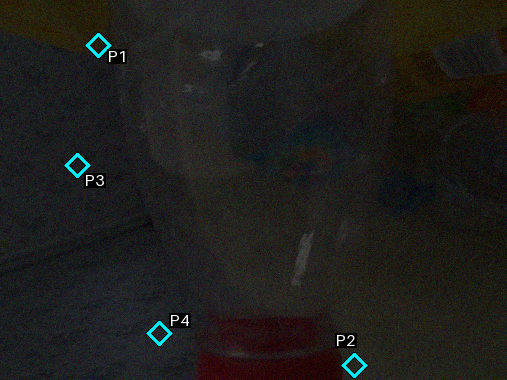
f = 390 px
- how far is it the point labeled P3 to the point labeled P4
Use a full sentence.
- Going straight from the point labeled P3 to the point labeled P4 covers 0.48 meters.
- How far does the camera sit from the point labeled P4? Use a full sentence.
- The camera is separated from the point labeled P4 by 0.51 meters.
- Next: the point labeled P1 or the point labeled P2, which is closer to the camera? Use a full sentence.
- Comparing the point labeled P1 and the point labeled P2, the smaller distance from the camera belongs to the point labeled P1.
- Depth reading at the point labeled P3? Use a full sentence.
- Seen from the camera, the point labeled P3 lies at a depth of 0.84 meters.
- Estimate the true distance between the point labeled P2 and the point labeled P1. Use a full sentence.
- The Euclidean distance from the point labeled P2 to the point labeled P1 measures 0.17 meters.
